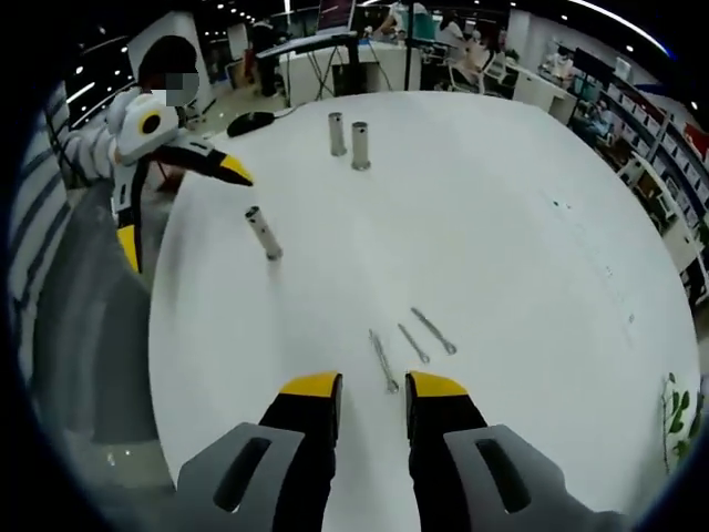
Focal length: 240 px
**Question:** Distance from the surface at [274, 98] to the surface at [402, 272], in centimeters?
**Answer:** 365.9 cm

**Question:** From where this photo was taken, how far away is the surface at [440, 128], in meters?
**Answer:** 0.366 m

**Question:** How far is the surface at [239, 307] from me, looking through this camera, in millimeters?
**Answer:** 197 mm

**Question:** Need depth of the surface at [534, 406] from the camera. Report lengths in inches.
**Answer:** 5.6 in

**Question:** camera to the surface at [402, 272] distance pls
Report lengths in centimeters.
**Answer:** 21.3 cm

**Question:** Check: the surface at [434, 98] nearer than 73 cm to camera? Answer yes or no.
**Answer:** Yes

